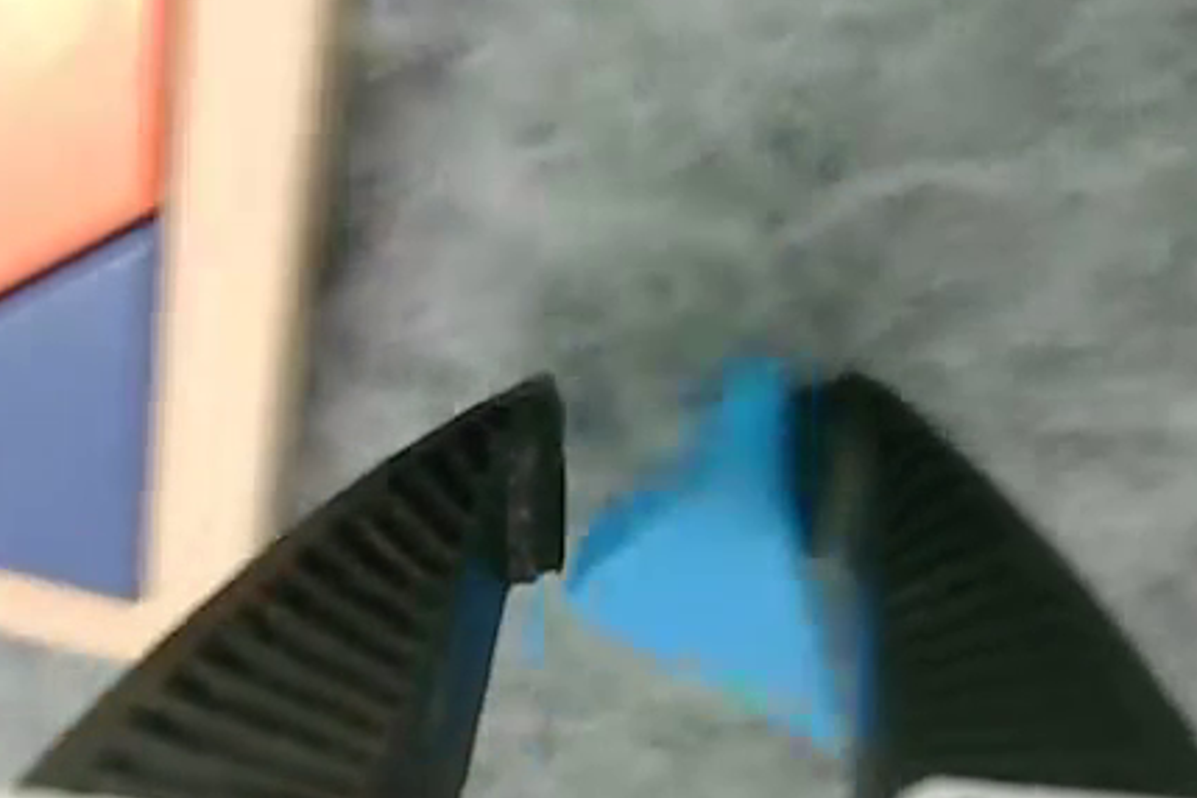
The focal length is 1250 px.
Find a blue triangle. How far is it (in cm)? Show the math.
Position in the image: (693, 570)
Endpoints: (567, 590), (798, 552)
Size in the image = sqrt((798 - 567)^2 + (590 - 552)^2) = 234 px
Real size: about 2.4 cm
Distance = focal length * real size / size in the image = 1250 * 2.4 / 234 = 12.8 cm
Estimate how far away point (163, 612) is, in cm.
13.0
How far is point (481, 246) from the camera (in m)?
0.114
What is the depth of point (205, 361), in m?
0.112
